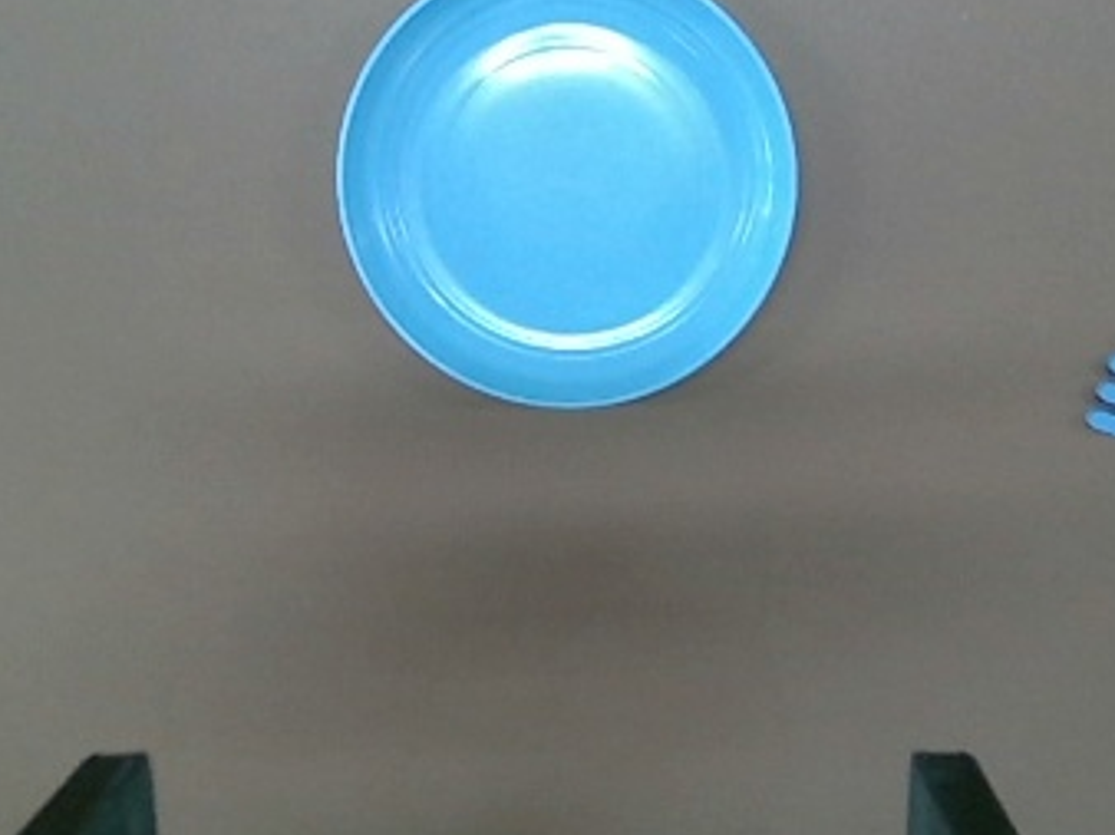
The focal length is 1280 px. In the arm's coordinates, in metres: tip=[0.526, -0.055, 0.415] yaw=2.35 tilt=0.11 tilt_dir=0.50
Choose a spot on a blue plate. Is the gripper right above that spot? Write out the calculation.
Blue plate: at (565, 160)
Going straight down, the gripper lands at: (621, 259)
Gap right in the picture ≈ -0.024 m
Gap up in the picture ≈ 0.044 m
Picture right, in the arm's axes = (cos(yaw), sin(yaw)) = (cos(2.35), sin(2.35)) = (-0.703, 0.711)
Picture up, in the arm's axes = (-sin(yaw), cos(yaw)) = (-0.711, -0.703)
Move = gap right × picture right + gap up × picture up = -0.024 × (-0.703, 0.711) + 0.044 × (-0.711, -0.703) = (-0.014, -0.048) m
Target = tip + move = (0.526, -0.055) + (-0.014, -0.048) = (0.512, -0.103) m
Length of the move = √((-0.014)² + (-0.048)²) = 0.050 m
Lined up (within 0.02 m)? 0.050 ≥ 0.02, so no
